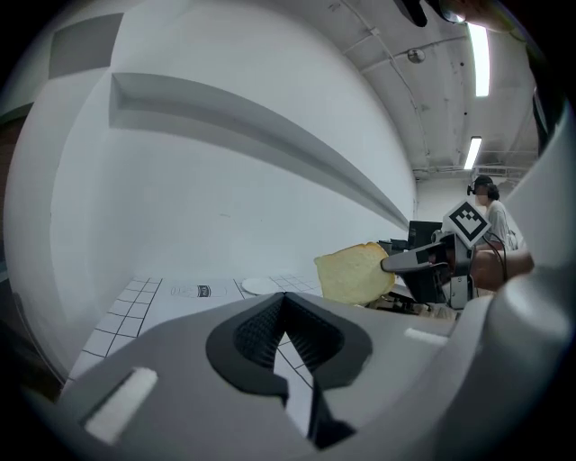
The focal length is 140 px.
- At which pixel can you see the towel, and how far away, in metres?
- Towel not found
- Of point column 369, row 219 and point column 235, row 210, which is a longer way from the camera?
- Point column 369, row 219
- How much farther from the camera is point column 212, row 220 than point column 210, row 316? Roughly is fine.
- 0.44 m
